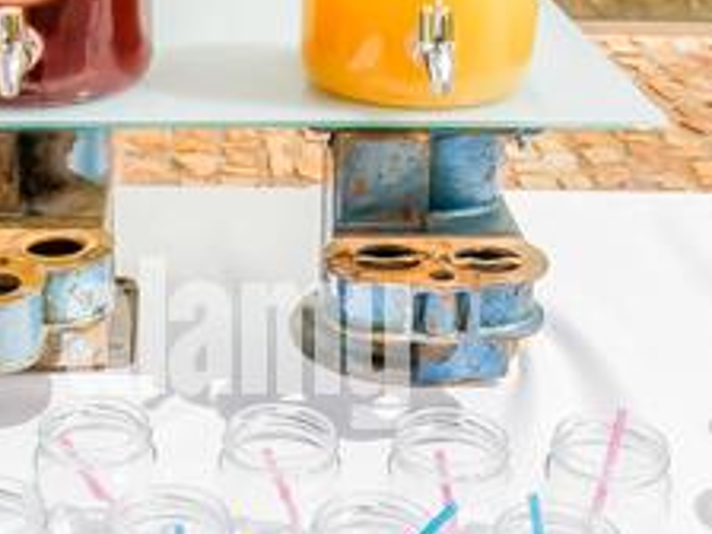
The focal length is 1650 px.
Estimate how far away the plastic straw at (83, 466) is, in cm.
108.0
